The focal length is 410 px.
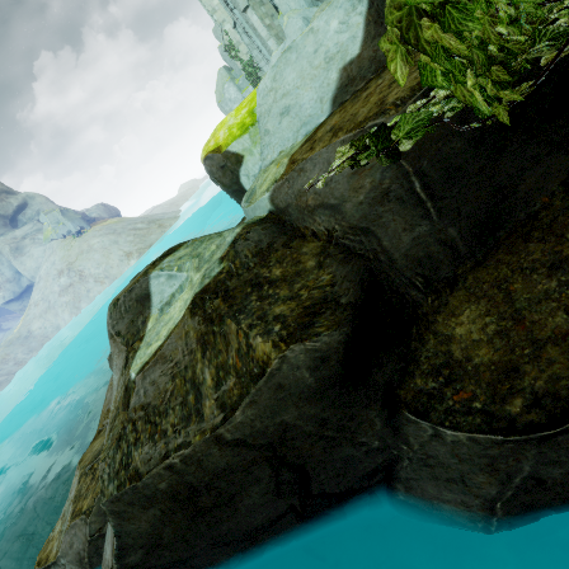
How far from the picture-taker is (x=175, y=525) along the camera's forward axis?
324cm

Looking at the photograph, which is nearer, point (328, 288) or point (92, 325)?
point (328, 288)

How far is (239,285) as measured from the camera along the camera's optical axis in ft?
11.7

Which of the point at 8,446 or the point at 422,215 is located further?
the point at 8,446

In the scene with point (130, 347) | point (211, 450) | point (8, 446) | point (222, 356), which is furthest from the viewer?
point (8, 446)

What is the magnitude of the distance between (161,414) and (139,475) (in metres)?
0.46

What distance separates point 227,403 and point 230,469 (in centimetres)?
53

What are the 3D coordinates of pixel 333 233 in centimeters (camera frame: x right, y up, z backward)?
(41, 44, -348)

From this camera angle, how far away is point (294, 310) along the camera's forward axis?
292 centimetres

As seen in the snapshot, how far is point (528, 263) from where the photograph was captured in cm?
254

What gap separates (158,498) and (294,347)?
5.45ft

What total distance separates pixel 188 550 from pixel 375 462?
6.03ft

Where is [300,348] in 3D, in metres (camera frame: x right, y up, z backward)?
(0.10, -0.41, -2.61)

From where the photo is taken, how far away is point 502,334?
239cm

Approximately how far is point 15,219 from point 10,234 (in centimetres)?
502

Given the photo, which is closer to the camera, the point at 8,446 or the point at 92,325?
the point at 8,446

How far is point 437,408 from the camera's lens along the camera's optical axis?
238cm

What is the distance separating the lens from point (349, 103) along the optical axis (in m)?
3.81

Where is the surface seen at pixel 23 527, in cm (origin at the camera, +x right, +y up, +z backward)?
(-1356, -1264, -2074)

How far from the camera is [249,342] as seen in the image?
2.91m

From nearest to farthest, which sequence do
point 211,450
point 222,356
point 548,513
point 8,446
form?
point 548,513
point 211,450
point 222,356
point 8,446

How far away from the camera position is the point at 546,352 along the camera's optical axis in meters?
2.17

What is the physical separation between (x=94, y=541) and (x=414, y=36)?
18.1 feet
